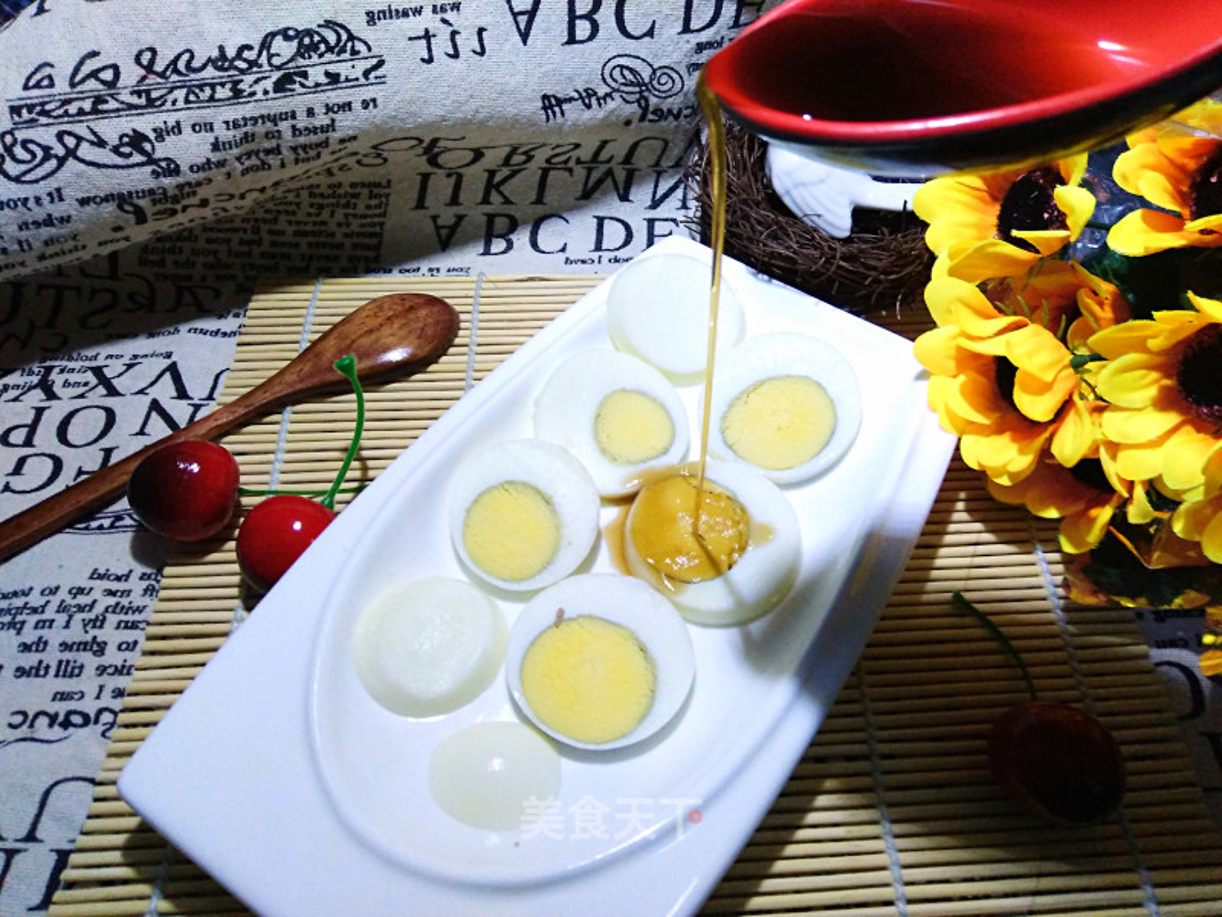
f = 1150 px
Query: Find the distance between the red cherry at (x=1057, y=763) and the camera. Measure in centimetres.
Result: ~25.6 centimetres
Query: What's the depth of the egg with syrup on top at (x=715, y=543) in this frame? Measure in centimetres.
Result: ~27.1 centimetres
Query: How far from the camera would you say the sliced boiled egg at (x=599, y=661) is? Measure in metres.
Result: ~0.258 metres
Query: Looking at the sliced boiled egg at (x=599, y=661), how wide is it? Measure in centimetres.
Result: ~4.2 centimetres
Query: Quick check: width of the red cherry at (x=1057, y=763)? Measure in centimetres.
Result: ~2.5 centimetres
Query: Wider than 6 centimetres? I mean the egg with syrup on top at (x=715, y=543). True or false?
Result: false
